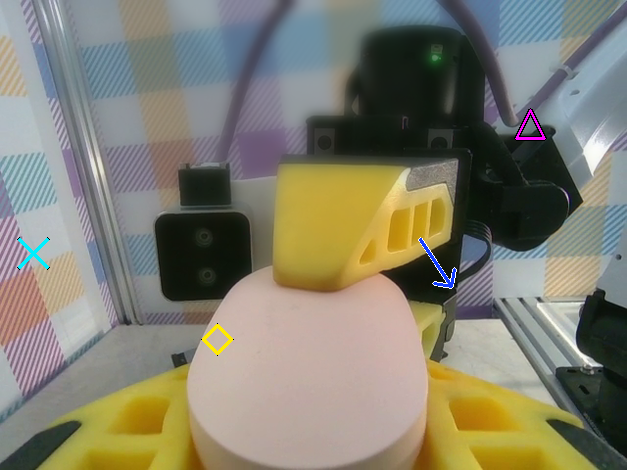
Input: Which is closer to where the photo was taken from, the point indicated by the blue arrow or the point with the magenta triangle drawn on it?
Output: The point indicated by the blue arrow
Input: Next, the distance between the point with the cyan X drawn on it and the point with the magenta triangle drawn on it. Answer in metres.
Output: Approximately 0.700 meters
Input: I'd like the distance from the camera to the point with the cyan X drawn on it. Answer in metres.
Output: Approximately 0.615 meters
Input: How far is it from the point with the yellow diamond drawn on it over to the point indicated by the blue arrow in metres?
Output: Approximately 0.100 meters
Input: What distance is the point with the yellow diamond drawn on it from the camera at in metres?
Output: Approximately 0.068 meters
